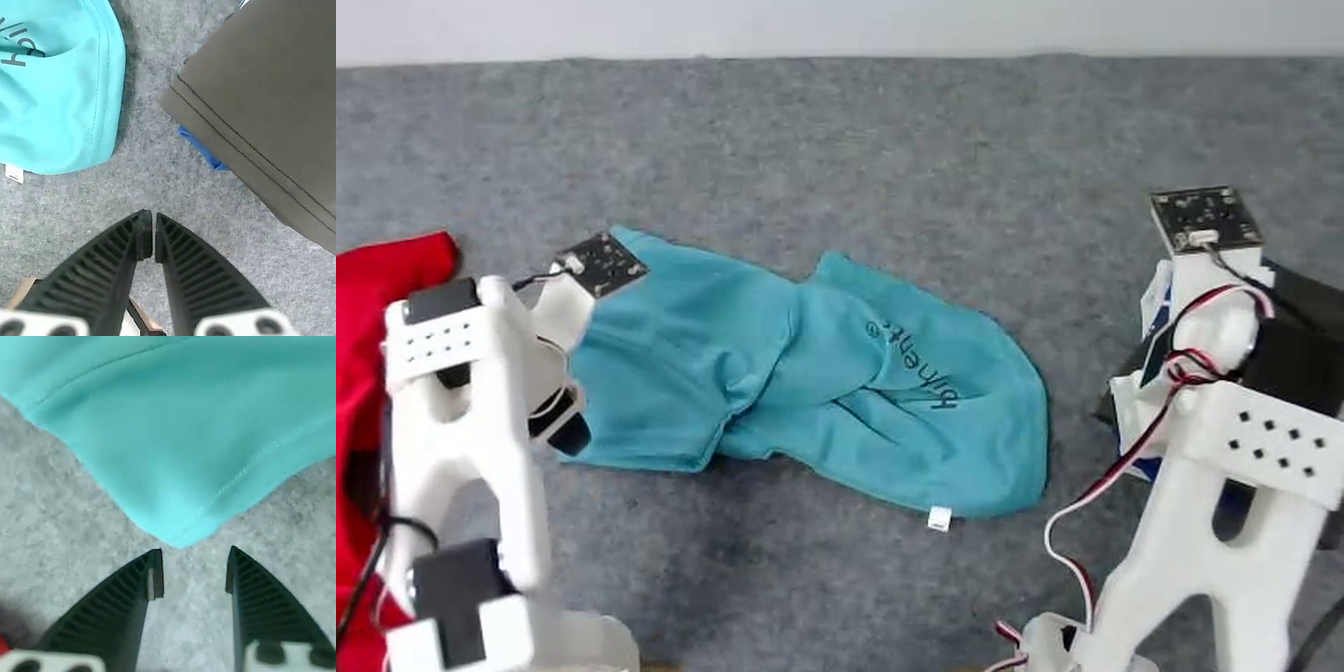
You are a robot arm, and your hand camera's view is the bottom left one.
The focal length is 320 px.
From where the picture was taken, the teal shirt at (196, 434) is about 6 inches away.
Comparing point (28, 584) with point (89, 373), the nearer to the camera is point (89, 373).
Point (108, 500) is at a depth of 6 inches.
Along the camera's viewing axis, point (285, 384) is 5 inches out.
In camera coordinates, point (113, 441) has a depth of 6 inches.
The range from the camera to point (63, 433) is 6 inches.
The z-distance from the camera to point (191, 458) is 6 inches.
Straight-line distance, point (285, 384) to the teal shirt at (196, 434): 2 inches.
